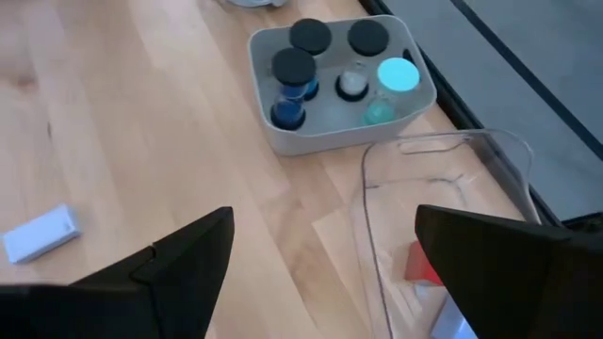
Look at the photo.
Input: So if I just push forward from here, do I pass within 0.05 m of the teal-capped hourglass at (399, 76)? Return a boolean.
Output: False
Input: I need the approach-axis distance from the fingertips to the teal-capped hourglass at (399, 76). In meters, please. Leave out the unit.
Output: 0.236
